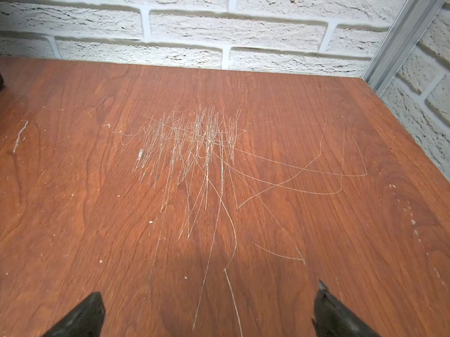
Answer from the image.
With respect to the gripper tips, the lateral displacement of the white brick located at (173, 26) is 6.8 centimetres to the left.
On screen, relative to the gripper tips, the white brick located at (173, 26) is higher.
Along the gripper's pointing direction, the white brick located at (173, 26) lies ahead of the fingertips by 34.1 centimetres.
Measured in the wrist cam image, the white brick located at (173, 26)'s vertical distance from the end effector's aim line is 15.0 centimetres up.
